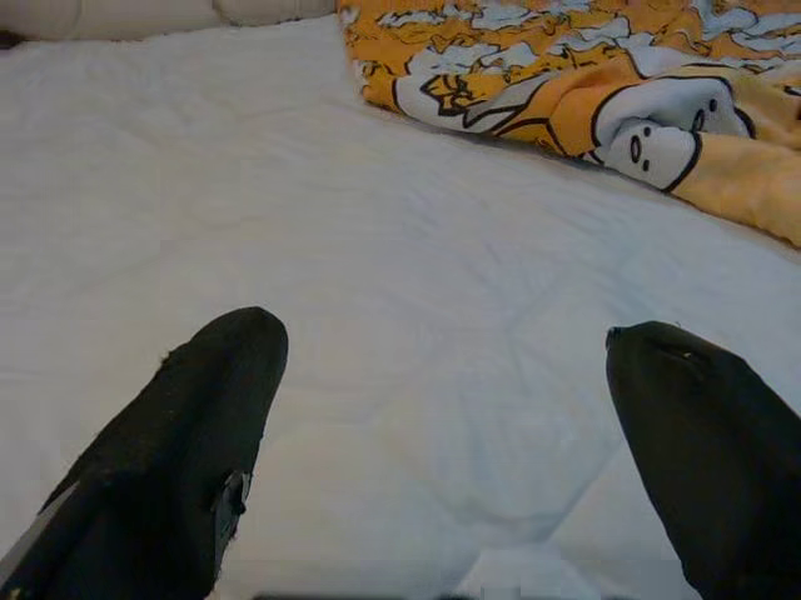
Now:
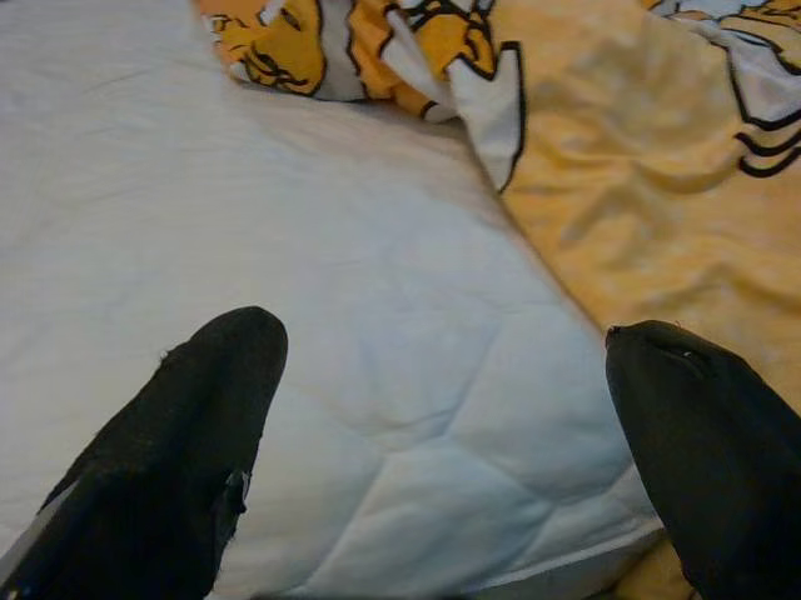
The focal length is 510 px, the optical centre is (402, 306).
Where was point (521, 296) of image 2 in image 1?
hidden
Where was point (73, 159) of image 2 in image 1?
[221, 182]
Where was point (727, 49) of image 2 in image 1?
out of view
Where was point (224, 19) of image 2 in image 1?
[374, 65]
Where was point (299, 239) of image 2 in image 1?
[420, 295]
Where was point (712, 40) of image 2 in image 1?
out of view
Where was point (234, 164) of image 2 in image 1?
[366, 207]
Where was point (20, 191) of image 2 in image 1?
[173, 206]
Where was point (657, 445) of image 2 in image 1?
on the gripper
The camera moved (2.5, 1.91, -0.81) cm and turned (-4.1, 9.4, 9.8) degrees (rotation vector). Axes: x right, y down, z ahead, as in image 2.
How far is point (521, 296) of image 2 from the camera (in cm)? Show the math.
Same point in image 1: hidden, so can't triangulate
Estimated depth ≈ 33.5 cm
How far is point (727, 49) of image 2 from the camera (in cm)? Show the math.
Same point in image 1: out of view, so can't triangulate
Estimated depth ≈ 35.7 cm
